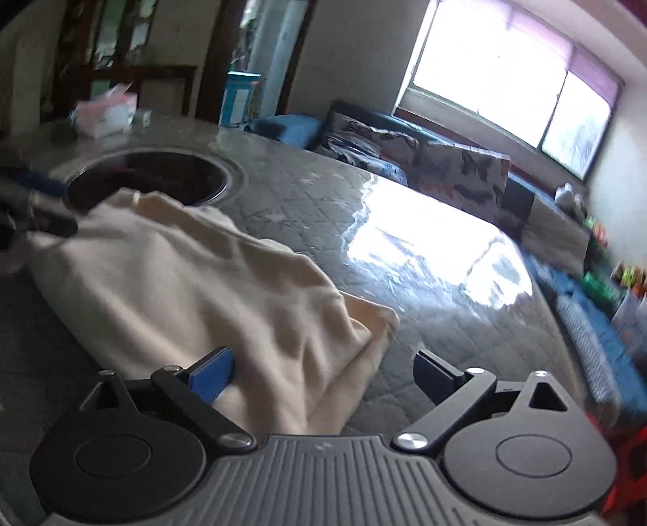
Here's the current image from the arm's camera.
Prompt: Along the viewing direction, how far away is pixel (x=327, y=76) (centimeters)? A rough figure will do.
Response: 179 cm

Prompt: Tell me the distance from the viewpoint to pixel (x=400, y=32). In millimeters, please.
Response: 1470 mm

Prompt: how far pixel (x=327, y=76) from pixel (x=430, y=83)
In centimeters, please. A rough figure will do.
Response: 107 cm

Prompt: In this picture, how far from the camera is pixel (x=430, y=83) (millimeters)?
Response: 2175 mm

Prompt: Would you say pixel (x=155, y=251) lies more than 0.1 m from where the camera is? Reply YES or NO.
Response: YES

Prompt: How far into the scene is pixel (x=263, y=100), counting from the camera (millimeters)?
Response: 3815 mm

